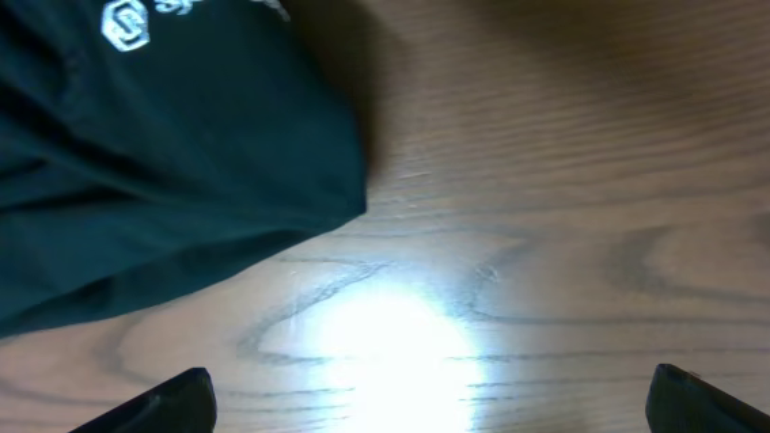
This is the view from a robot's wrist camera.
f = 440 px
- how far left-right is the embroidered white hexagonal logo @ (x=122, y=26) relative to the hand
(in inches) A rough figure will do. Write numbers in words.
- Left five inches.
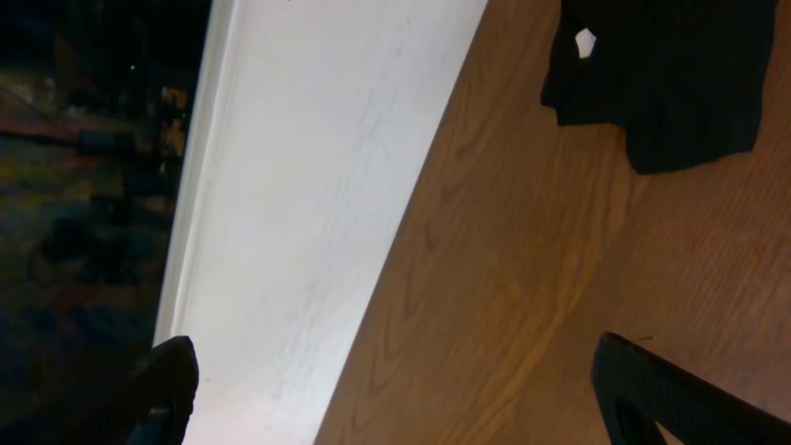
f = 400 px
- how far left-right is the black knit short-sleeved shirt @ (x=665, y=82) relative to the hand
(in inches) A rough figure will do. Write numbers in words.
- Right eleven inches.
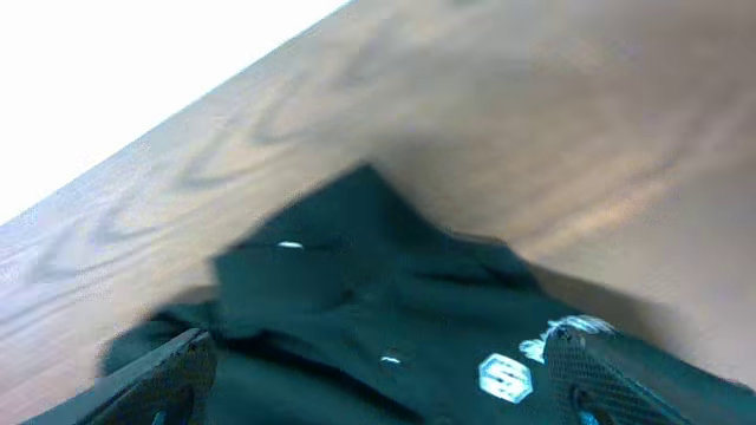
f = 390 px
- how far left-right is the embroidered white hexagonal logo @ (x=504, y=379) relative to the hand
(in inches) A rough figure will do. Write numbers in words.
- Right three inches.
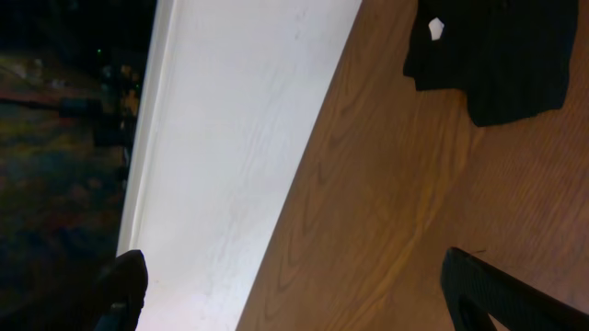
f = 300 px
- how far left-right is the black knit short-sleeved shirt @ (x=498, y=56) relative to the hand
(in inches) A rough figure will do. Write numbers in words.
- Right eleven inches.
